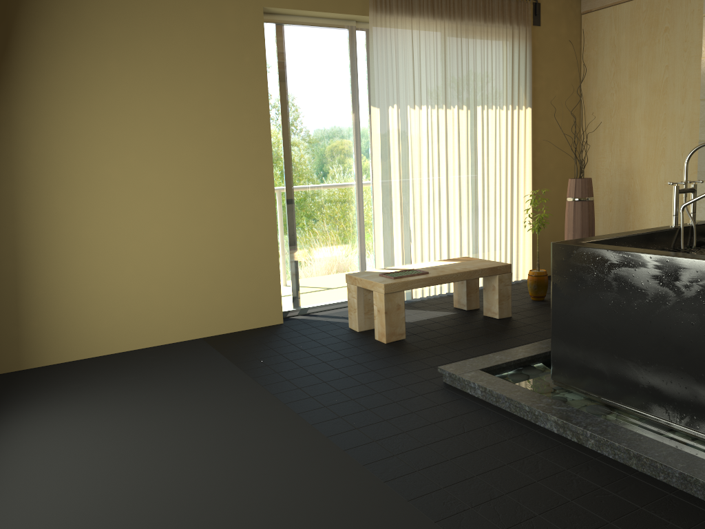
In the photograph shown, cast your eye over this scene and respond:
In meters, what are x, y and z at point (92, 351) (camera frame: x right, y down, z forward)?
(-1.71, 0.63, 4.01)

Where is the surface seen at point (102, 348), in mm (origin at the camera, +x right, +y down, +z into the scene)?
(-1654, 620, 4045)

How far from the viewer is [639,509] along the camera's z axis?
79.6 inches

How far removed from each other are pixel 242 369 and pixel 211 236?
3.68 ft

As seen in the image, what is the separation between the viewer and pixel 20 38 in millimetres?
3631

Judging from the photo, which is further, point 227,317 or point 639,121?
point 639,121

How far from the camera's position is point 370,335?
424 cm

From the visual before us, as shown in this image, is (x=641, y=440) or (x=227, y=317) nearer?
(x=641, y=440)

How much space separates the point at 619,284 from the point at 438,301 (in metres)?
2.53

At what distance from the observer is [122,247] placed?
4.04 metres

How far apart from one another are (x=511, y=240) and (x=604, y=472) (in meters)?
3.60

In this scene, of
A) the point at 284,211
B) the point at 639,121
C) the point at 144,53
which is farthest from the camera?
the point at 639,121

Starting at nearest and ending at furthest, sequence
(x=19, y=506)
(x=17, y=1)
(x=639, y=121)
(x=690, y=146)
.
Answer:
(x=19, y=506) → (x=17, y=1) → (x=690, y=146) → (x=639, y=121)

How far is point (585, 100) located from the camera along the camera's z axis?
5.96 m

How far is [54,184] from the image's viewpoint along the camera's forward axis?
12.5ft

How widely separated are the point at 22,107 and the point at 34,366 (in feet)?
5.23

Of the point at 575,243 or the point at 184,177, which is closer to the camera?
the point at 575,243

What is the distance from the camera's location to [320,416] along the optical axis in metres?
2.90

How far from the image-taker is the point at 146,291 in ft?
13.6

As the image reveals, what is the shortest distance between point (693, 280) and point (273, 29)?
11.2 ft

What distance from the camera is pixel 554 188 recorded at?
5960 millimetres

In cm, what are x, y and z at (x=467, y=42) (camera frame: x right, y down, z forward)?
(98, -181, 520)

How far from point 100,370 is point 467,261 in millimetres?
2688
